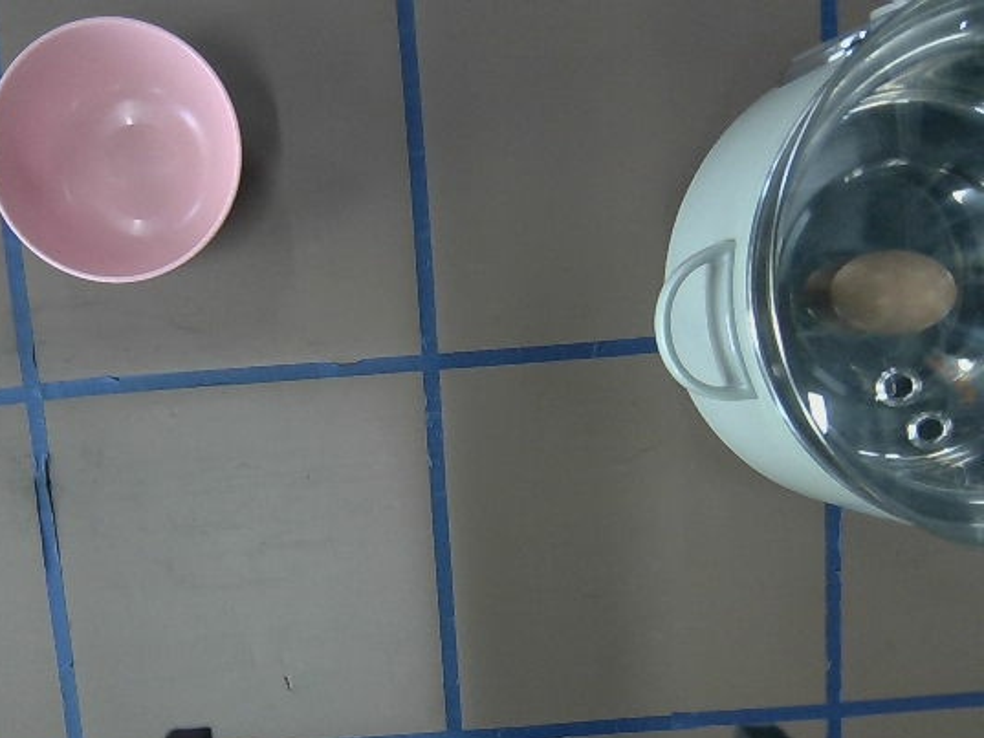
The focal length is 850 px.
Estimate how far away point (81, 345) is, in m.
0.51
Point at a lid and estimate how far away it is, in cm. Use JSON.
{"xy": [867, 237], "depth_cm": 45.8}
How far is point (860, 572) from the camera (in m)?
0.52
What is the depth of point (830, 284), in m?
0.46
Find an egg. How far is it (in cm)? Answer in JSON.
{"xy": [887, 292], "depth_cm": 43.4}
